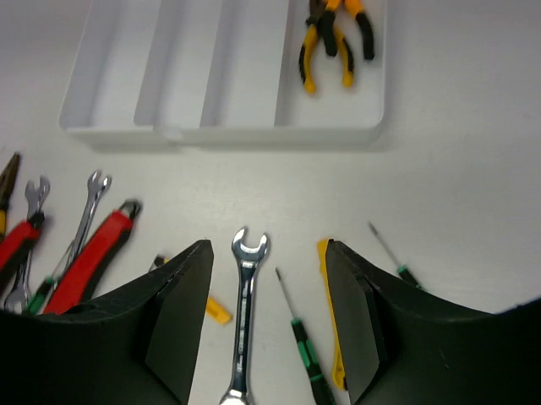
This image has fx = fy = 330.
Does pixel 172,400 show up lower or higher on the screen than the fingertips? Pixel 172,400 is lower in the picture.
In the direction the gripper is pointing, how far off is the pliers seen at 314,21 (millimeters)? 302 millimeters forward.
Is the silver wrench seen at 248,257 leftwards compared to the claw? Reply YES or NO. YES
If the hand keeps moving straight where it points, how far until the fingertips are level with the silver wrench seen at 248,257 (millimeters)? 90 millimeters.
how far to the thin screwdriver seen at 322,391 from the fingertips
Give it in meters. My estimate: 0.188 meters.
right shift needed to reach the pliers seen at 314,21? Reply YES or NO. YES
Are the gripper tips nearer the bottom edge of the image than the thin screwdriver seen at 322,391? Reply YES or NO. NO.
